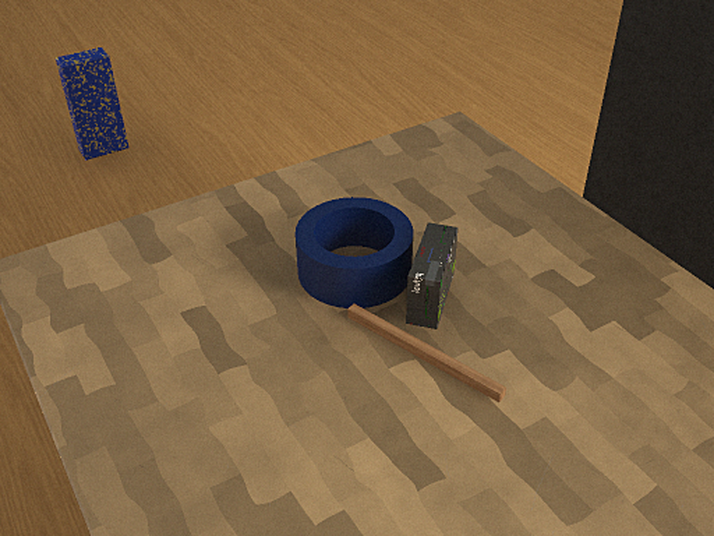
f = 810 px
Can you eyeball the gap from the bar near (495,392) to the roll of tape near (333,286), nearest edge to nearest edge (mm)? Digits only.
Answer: 4
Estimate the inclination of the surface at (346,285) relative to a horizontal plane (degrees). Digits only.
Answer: 90
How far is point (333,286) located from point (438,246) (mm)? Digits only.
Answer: 101
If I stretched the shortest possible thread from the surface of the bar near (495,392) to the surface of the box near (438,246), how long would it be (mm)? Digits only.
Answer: 17
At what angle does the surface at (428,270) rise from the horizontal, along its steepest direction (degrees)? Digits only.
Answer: 0
